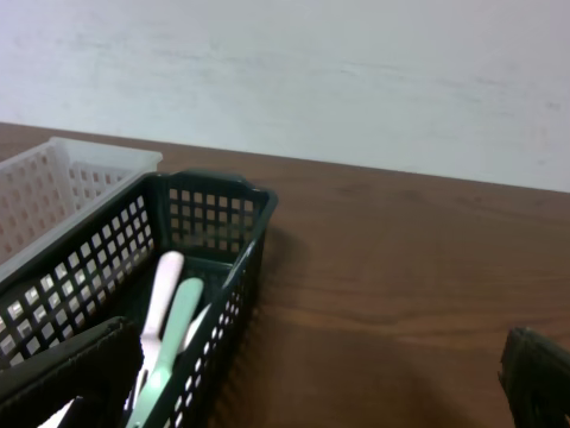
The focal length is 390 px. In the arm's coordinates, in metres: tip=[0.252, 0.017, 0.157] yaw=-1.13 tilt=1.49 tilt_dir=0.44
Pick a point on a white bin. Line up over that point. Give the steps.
White bin: at (11, 207)
Spot straight below the gripper: below the image
Gap right in the image: about -0.285 m
Gap up in the image: about 0.247 m
Image right, in the arm's axes = (cos(yaw), sin(yaw)) = (cos(-1.13), sin(-1.13)) = (0.427, -0.904)
Image up, in the arm's axes = (-sin(yaw), cos(yaw)) = (0.904, 0.427)
Move = gap right * image right + gap up * image up = -0.285 * (0.427, -0.904) + 0.247 * (0.904, 0.427) = (0.102, 0.363) m
Goal = tip + move = (0.252, 0.017) + (0.102, 0.363) = (0.354, 0.380) m
Distance to move = sqrt(0.102^2 + 0.363^2) = 0.377 m
Lined up before the move (within 0.02 m)? 0.377 >= 0.02, so no
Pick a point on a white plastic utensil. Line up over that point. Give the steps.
White plastic utensil: at (172, 259)
Spot straight below the gripper: below the image
Gap right in the image: about -0.140 m
Gap up in the image: about 0.243 m
Image right, in the arm's axes = (cos(yaw), sin(yaw)) = (cos(-1.13), sin(-1.13)) = (0.427, -0.904)
Image up, in the arm's axes = (-sin(yaw), cos(yaw)) = (0.904, 0.427)
Move = gap right * image right + gap up * image up = -0.140 * (0.427, -0.904) + 0.243 * (0.904, 0.427) = (0.160, 0.230) m
Goal = tip + move = (0.252, 0.017) + (0.160, 0.230) = (0.412, 0.247) m
Distance to move = sqrt(0.160^2 + 0.230^2) = 0.280 m
Lined up before the move (within 0.02 m)? 0.280 >= 0.02, so no
